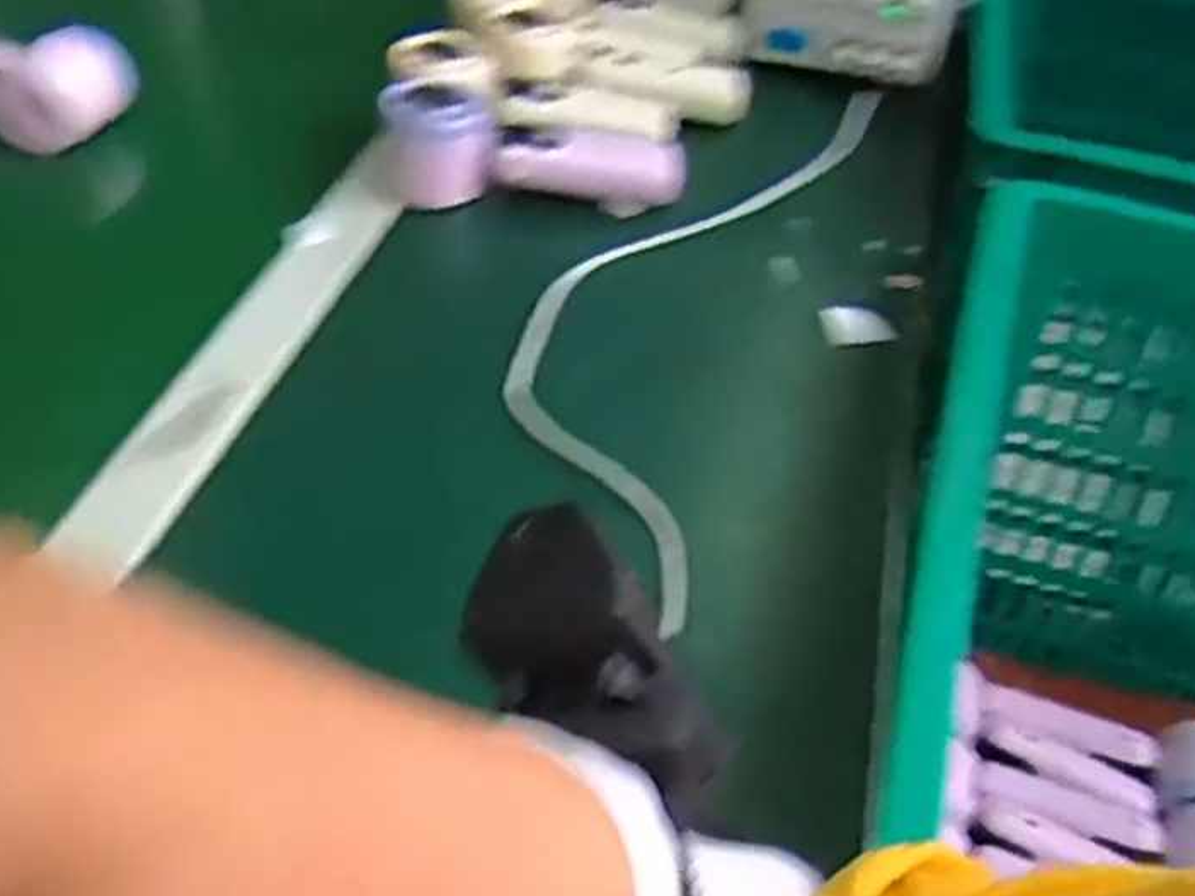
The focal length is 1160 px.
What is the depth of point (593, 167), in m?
0.64
